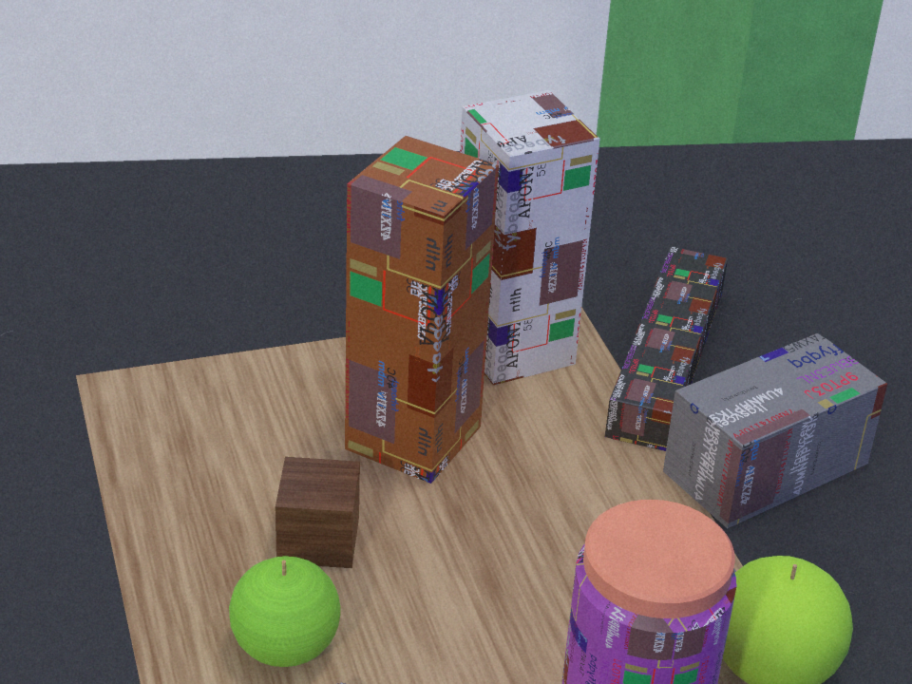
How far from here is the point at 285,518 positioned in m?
1.077

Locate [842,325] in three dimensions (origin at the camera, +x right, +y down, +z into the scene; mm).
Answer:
(304, -13, 1344)

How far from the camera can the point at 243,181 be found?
1.477m

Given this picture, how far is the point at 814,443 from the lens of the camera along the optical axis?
1151 mm

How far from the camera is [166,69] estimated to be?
324.2 centimetres

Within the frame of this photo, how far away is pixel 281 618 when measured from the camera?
0.991 m

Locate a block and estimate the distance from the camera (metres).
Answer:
(318, 510), 1.071 metres

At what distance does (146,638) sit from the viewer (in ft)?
3.420

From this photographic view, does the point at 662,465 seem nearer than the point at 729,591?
No

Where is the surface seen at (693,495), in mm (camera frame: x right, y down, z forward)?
(162, 105, 1168)

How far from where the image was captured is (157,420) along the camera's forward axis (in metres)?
1.211

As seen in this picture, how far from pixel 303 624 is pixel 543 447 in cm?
27.5

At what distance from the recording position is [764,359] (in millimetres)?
1179

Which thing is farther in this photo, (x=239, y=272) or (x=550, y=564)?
(x=239, y=272)

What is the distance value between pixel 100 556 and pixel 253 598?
150mm

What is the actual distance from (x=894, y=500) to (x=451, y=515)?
307 mm

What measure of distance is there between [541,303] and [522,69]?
2.134m
